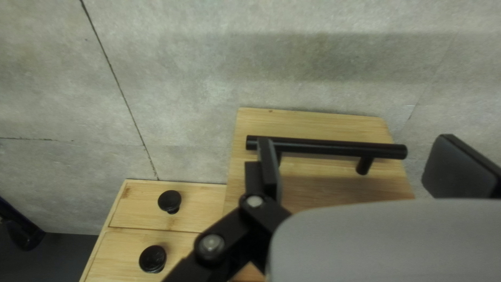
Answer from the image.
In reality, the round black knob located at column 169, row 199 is 1.2 inches wide.
